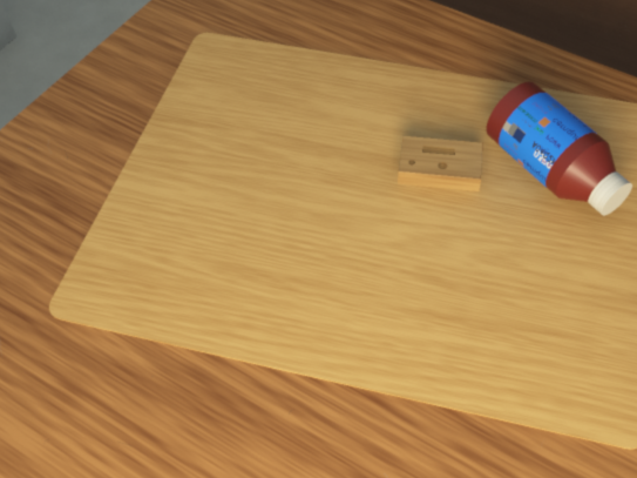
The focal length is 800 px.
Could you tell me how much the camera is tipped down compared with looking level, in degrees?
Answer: 54°.
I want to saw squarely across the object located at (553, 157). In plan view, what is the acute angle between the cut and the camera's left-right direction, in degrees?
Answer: 31°.
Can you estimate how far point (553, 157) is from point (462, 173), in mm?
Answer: 69 mm.
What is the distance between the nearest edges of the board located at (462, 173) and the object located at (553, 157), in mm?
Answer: 8 mm.
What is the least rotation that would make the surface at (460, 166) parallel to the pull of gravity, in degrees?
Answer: 90°.
